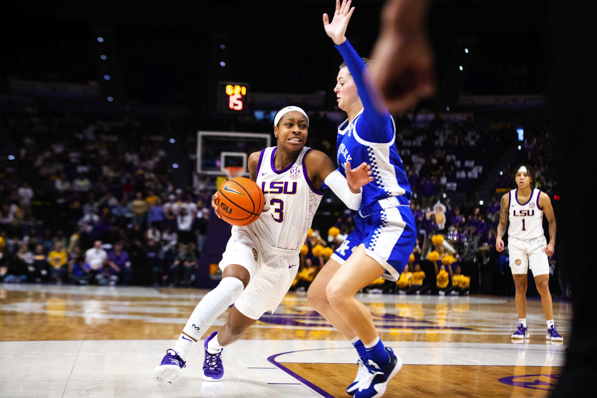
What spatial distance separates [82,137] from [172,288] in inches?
467

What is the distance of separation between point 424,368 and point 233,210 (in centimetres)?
203

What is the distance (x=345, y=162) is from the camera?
368cm

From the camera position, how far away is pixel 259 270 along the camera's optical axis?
4105mm

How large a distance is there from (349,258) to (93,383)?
1861 millimetres

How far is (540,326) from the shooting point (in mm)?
8148

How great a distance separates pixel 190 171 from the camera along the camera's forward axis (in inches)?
900

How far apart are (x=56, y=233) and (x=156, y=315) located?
10307 millimetres

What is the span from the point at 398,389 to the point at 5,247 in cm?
1367

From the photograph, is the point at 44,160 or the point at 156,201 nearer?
the point at 156,201

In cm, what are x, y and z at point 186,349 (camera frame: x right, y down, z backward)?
(-71, 95, -353)

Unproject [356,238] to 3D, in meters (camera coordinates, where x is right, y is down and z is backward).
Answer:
(0.39, 0.27, -3.76)

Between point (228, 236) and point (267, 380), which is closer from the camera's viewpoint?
point (267, 380)

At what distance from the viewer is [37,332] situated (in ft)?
19.3

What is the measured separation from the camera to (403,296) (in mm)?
13562

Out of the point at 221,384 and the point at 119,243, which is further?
the point at 119,243

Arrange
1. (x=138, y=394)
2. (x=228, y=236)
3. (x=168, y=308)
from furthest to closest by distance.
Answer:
(x=228, y=236) → (x=168, y=308) → (x=138, y=394)

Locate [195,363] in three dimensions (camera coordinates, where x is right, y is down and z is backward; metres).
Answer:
(-0.83, 1.34, -4.51)

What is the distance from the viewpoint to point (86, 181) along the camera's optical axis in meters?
19.6

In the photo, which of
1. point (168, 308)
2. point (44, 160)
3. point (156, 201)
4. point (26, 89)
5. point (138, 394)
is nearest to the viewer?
point (138, 394)

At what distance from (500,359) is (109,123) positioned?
2261cm

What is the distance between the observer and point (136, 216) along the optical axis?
1720 cm

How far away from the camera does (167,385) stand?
3.67 metres
